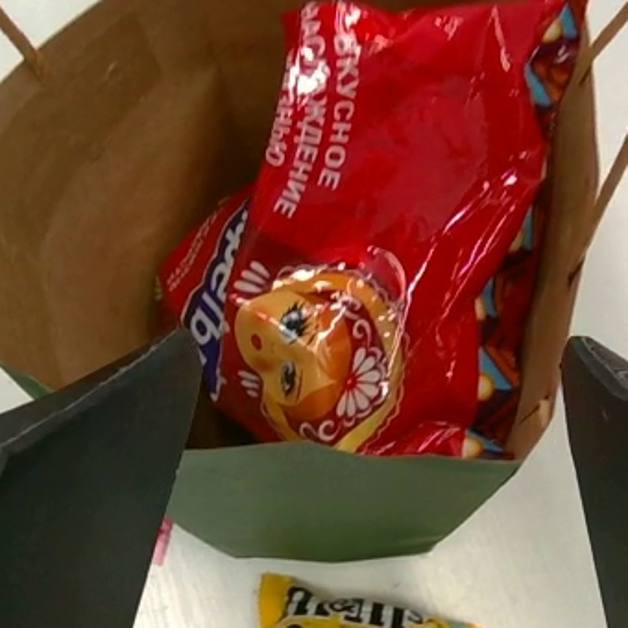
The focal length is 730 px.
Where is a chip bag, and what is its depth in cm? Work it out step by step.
Pixel: (405, 159)
Endpoints: (258, 178), (515, 236)
Apparent size = √((515 - 258)² + (236 - 178)²) = 263 px
Physical size ≈ 8.9 cm
Distance from the camera = focal length · physical size / apparent size = 730 · 8.9 / 263 = 24.7 cm
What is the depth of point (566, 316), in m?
0.207
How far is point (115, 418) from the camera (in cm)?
10.9
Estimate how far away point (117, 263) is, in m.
0.304
